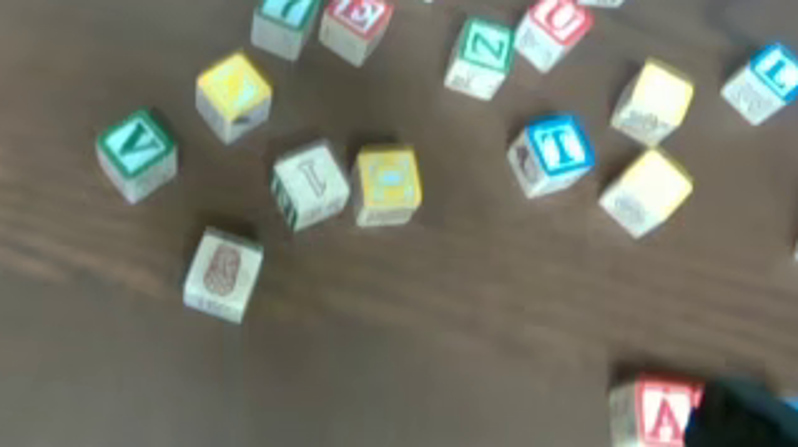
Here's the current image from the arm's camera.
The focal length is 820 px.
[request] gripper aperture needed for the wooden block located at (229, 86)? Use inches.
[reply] About 1.5 inches across.
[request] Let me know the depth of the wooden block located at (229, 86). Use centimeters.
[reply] Roughly 43.1 centimeters from the viewpoint.
